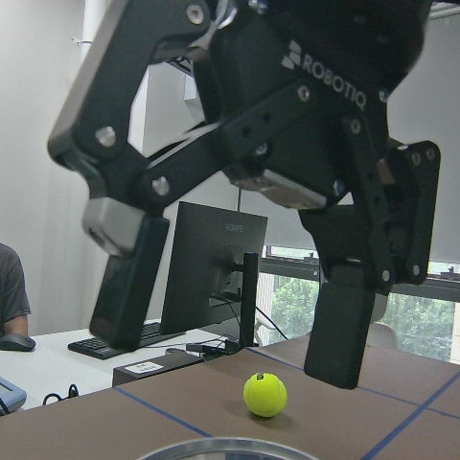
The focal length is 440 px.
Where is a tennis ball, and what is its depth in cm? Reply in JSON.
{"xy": [264, 393], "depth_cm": 68.9}
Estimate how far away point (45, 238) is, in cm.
267.6
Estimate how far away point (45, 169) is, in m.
2.642
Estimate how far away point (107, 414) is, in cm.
66.5
